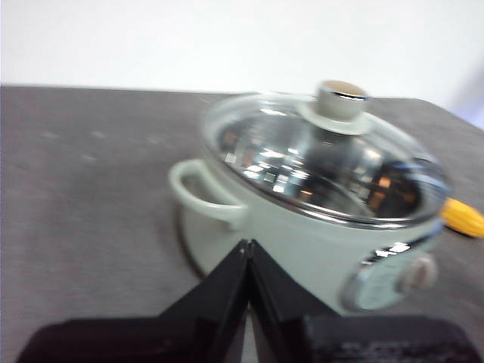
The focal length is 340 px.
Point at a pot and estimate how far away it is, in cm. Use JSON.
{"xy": [323, 209], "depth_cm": 23.9}
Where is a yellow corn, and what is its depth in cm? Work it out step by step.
Location: (461, 217)
Endpoints: (458, 231), (470, 206)
Size in the image = sqrt((470 - 458)^2 + (231 - 206)^2) = 28 px
True size ≈ 4.2 cm
Depth = focal length * true size / size in the image = 340 * 4.2 / 28 = 51.0 cm
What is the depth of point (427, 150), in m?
0.750
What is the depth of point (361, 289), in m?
0.263
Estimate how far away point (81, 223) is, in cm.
37.4
